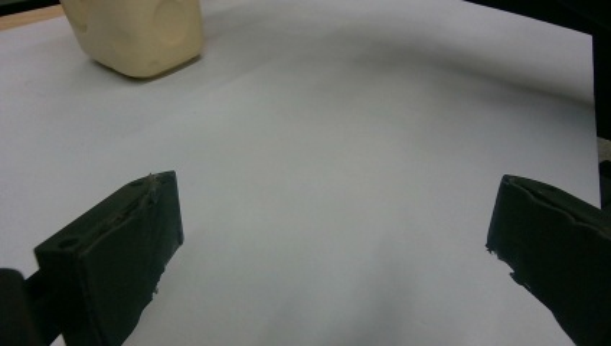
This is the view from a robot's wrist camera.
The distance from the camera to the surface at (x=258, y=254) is 0.16m.
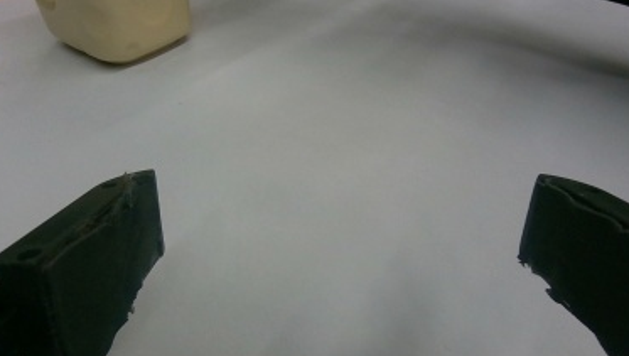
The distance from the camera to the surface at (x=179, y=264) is 0.16m.
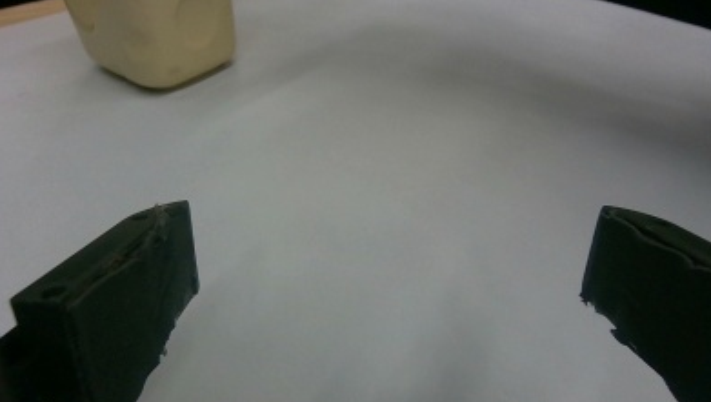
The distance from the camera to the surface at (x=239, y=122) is 0.25m.
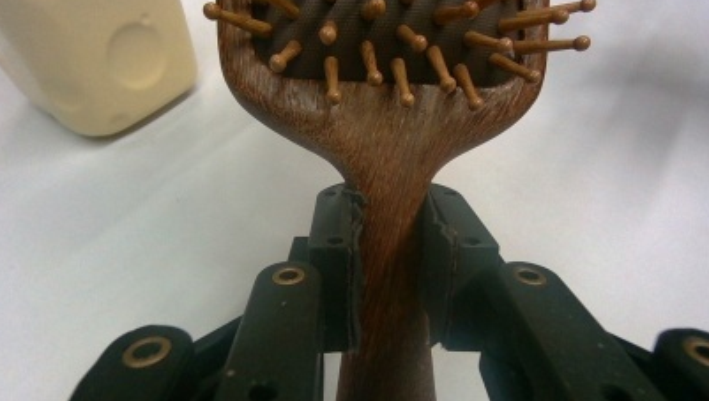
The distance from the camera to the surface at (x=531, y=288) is 0.07m.
